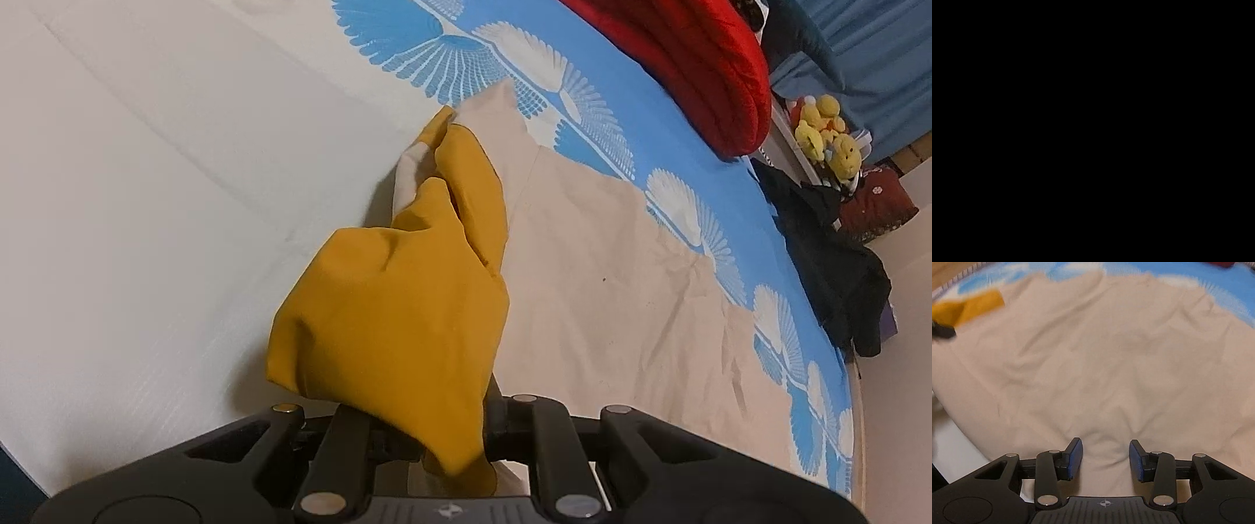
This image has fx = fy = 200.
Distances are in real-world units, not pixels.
distance from the point at (979, 277) to the point at (1205, 482) is roughly 944 mm
The point at (1006, 265) lies at roughly 664 mm from the camera.
The depth at the point at (993, 474) is 78 mm.
The point at (1006, 265) and the point at (993, 474) are 898 mm apart.
